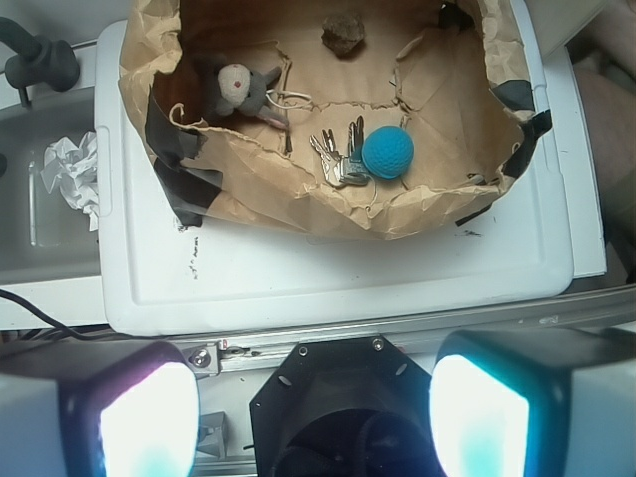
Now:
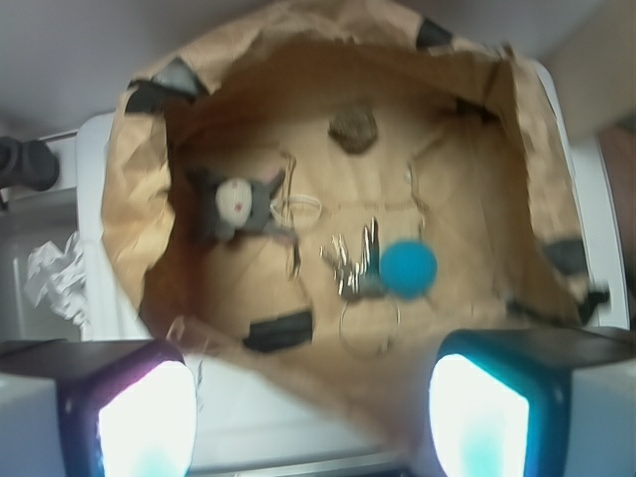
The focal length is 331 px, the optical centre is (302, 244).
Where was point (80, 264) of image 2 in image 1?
[93, 158]
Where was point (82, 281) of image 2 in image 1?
[94, 170]
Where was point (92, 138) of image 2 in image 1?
[112, 42]
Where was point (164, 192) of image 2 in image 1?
[175, 32]
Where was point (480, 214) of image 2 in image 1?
[457, 115]
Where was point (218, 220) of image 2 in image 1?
[219, 97]
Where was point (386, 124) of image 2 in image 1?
[374, 35]
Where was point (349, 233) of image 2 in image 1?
[337, 128]
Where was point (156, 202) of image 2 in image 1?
[168, 38]
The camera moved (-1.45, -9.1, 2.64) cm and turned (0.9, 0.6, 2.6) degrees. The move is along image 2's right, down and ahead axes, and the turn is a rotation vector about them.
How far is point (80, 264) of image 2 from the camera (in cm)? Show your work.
Match in image 1: (93, 158)
Lens distortion: too large to triangulate
Depth ~ 29.0 cm
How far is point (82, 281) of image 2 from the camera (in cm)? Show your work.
Match in image 1: (94, 170)
Lens distortion: too large to triangulate
Depth ~ 29.0 cm
